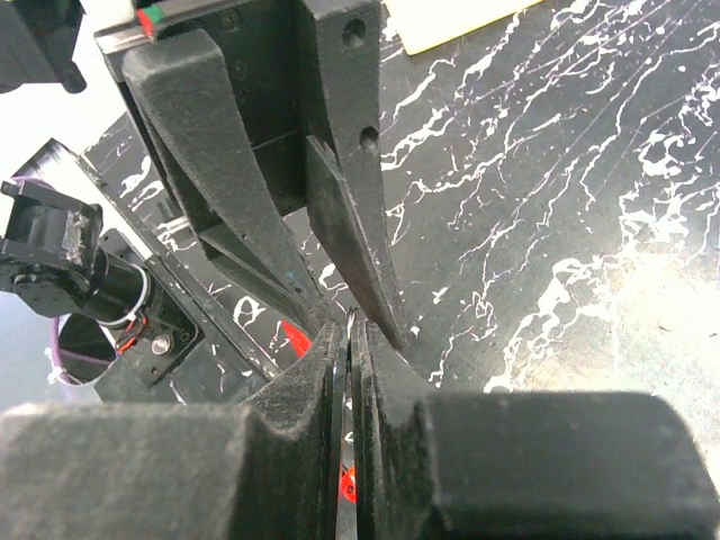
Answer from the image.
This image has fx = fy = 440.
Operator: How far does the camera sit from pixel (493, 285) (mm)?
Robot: About 343 mm.
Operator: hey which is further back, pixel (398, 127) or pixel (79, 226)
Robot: Pixel (398, 127).
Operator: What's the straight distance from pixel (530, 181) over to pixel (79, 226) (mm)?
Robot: About 369 mm.
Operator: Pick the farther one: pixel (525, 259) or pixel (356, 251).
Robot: Pixel (525, 259).
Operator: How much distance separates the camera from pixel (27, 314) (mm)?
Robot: About 491 mm.
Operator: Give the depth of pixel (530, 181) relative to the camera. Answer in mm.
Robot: About 369 mm.
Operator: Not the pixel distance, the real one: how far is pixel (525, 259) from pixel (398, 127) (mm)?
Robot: About 185 mm.
